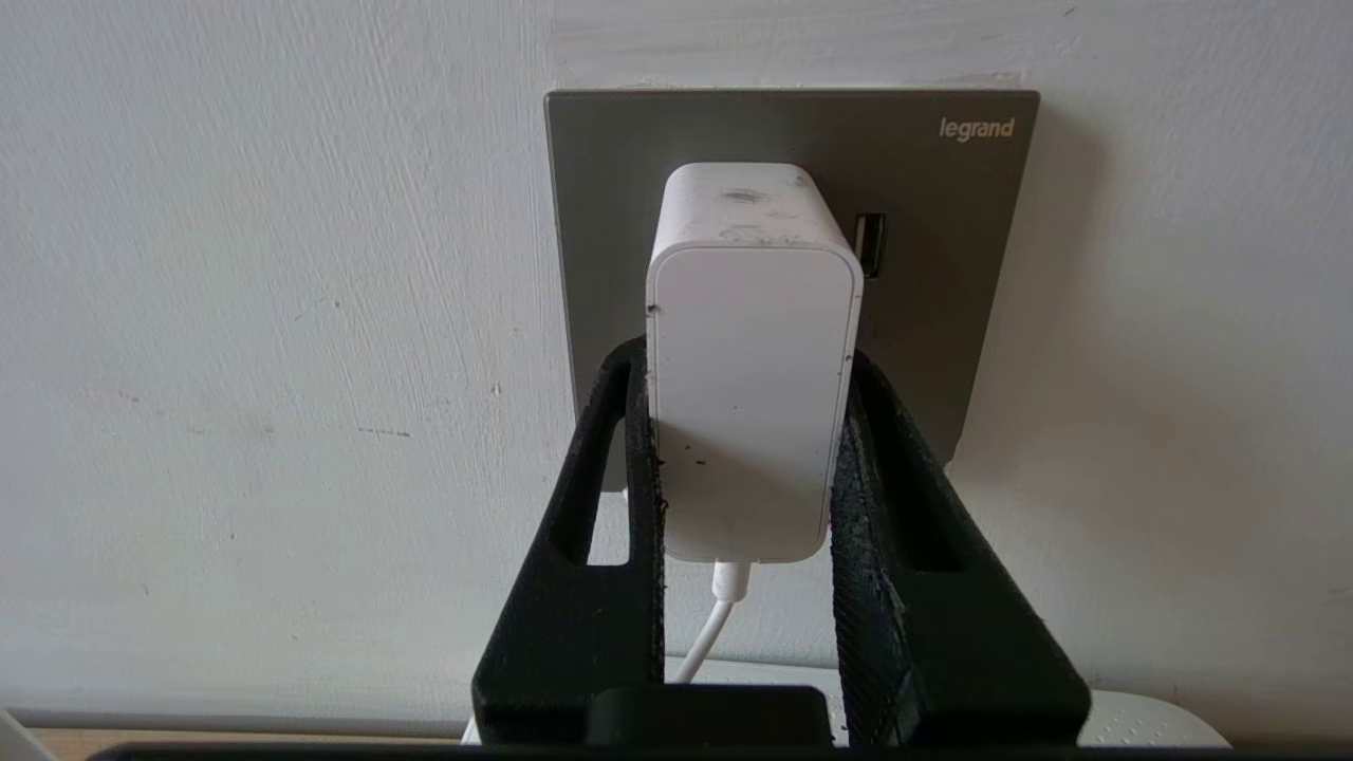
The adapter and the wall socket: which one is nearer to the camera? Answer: adapter
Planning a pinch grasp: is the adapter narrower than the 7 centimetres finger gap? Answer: Yep.
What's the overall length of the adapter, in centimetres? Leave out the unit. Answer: 7.0
